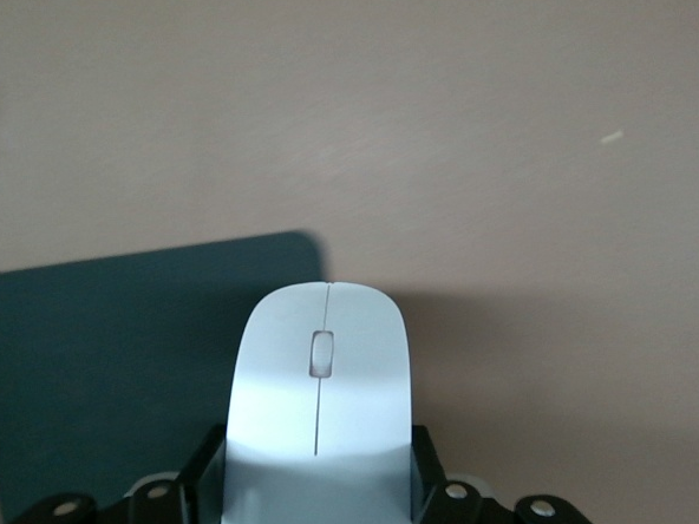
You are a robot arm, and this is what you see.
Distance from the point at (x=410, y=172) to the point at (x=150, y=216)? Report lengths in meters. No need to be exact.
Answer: Just about 0.11 meters.
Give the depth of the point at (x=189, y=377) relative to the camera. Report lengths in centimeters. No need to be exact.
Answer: The depth is 19 centimeters.
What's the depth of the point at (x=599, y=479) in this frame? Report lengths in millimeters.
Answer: The point at (x=599, y=479) sits about 194 millimeters away.
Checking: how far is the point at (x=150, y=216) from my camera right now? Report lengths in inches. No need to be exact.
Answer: About 8 inches from the camera.
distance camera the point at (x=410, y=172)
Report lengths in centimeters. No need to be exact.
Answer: I'd estimate 19 centimeters.
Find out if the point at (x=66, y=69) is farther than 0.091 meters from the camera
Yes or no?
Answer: yes
